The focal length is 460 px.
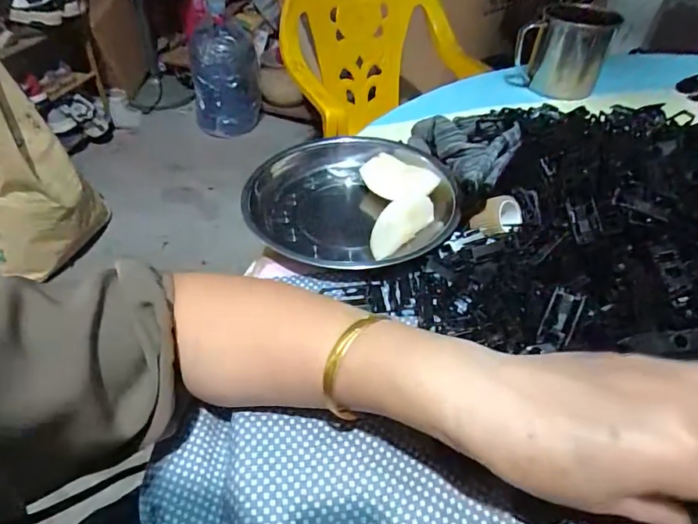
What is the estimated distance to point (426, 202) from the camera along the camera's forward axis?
1.335 feet

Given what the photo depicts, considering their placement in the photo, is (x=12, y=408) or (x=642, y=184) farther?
(x=642, y=184)

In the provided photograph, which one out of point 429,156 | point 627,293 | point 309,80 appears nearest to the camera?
point 627,293

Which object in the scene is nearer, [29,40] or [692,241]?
[692,241]

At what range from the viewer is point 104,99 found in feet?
7.712

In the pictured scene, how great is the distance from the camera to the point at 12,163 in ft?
4.071

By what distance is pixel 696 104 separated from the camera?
2.185 feet

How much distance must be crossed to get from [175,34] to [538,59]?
245.2 centimetres

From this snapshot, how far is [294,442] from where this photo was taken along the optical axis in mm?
266

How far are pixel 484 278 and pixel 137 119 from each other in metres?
2.504

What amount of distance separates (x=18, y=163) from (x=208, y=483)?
1.327m

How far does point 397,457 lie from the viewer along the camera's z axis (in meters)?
0.262

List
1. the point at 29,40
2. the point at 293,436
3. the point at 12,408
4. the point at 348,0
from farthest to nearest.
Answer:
1. the point at 29,40
2. the point at 348,0
3. the point at 293,436
4. the point at 12,408

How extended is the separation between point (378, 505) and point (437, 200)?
0.922 feet

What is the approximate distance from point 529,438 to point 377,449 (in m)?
0.107

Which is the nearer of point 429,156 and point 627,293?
point 627,293

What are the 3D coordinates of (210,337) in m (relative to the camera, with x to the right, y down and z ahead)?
(-0.079, 0.043, 0.259)

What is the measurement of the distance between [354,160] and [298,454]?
0.304m

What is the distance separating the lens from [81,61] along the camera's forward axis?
2.005 meters

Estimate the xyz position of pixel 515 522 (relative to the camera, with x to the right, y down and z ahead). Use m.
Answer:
(0.088, 0.138, 0.240)

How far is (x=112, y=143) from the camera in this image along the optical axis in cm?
216.3

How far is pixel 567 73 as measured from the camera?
0.638m

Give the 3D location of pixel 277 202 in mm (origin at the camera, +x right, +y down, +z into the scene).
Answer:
(-67, -55, 431)
